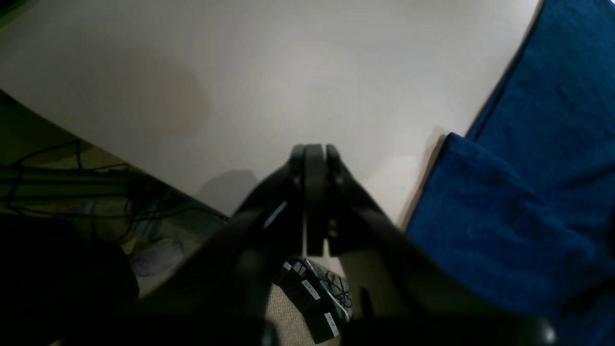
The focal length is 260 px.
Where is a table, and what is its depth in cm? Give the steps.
Location: (288, 72)
Edge pixels: (34, 111), (478, 111)
Size in the image = 478 - 34 = 444 px
Real size ≈ 31.3 cm
Distance from the camera = focal length × real size / size in the image = 260 × 31.3 / 444 = 18.3 cm
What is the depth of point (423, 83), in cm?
18.8
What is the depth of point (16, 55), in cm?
18.0
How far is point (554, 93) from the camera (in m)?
0.19
